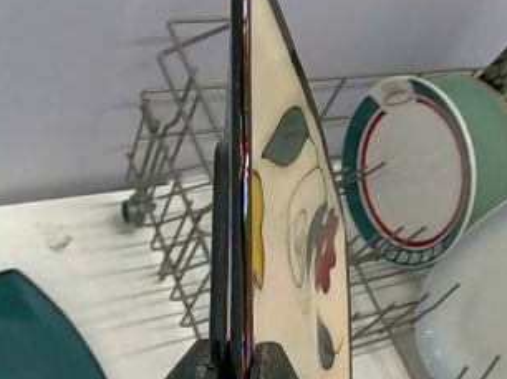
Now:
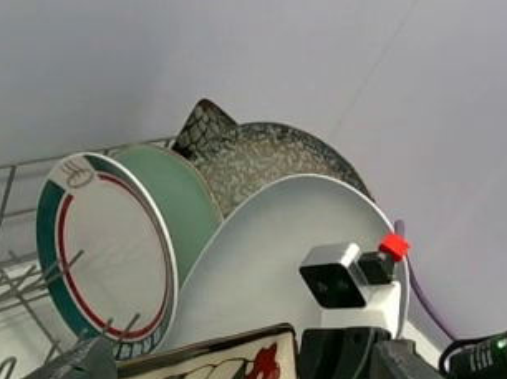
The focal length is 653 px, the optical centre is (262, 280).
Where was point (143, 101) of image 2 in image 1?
[464, 32]
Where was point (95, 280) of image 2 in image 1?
[390, 189]
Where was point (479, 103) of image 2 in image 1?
out of view
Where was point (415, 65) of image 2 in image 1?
out of view
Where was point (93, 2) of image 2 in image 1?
out of view
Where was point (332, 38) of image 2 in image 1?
out of view
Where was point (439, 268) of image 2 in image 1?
out of view
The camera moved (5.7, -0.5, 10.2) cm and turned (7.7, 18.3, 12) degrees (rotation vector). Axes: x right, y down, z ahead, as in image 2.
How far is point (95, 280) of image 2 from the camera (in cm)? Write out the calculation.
Same point in image 1: (390, 189)
Lens distortion: small
Corrected for the turn = (390, 189) rotated by (-7.7, -18.3, -12) degrees = (168, 275)
Shift in x = 168 - 95 = 73 px
Pixels from centre = 168 - 262 = -94 px
Depth = (focal length · move right - pixels from centre · move ahead) / shift = (653 · 5.7 - (-94) · 10.2) / 73 = (3722.1 - (-958.8)) / 73 = 4680.9 / 73 = 64.1 cm
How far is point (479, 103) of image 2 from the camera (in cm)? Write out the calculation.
Same point in image 1: out of view, so can't triangulate
Depth ≈ 89.5 cm
